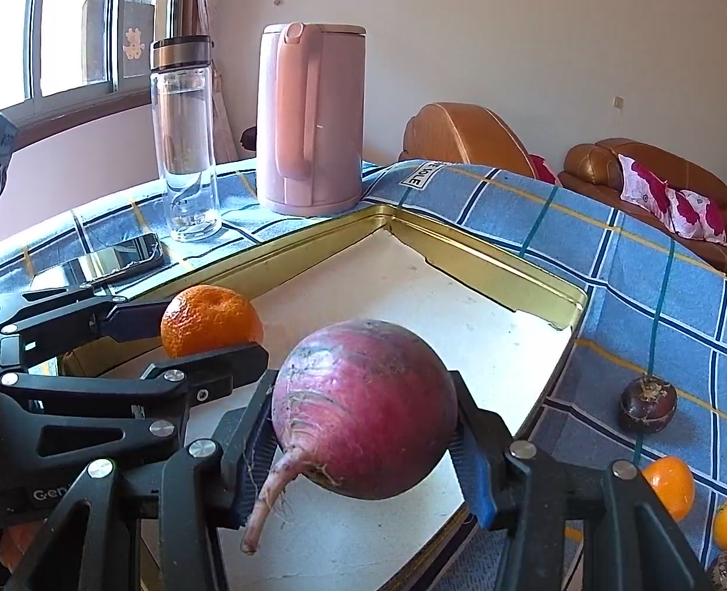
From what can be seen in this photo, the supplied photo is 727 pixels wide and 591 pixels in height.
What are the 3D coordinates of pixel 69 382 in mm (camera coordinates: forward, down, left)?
(84, 28, 93)

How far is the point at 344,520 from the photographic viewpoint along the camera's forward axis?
135 mm

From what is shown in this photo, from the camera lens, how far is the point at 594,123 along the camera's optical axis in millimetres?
2056

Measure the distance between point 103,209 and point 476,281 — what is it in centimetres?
42.9

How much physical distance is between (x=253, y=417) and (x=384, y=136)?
2472mm

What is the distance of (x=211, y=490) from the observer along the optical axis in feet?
0.217

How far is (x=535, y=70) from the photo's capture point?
1.914 m

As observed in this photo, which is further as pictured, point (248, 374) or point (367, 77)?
point (367, 77)

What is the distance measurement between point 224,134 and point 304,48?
2.103 metres

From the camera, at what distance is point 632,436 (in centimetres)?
17.3

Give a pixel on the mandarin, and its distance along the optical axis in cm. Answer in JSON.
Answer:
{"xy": [212, 319], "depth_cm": 14.6}

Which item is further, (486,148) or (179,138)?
(486,148)

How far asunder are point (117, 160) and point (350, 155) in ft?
4.739

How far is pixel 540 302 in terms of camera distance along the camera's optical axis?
0.815 feet

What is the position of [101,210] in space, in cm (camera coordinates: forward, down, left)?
(35.0, -10.2, 32.2)

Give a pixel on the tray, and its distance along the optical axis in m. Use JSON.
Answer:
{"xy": [503, 269], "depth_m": 0.265}

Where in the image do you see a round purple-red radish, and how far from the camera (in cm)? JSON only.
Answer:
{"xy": [364, 407], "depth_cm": 8.1}

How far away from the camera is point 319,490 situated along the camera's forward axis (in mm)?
147

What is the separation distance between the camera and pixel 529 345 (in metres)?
0.237

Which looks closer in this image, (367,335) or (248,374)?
(367,335)
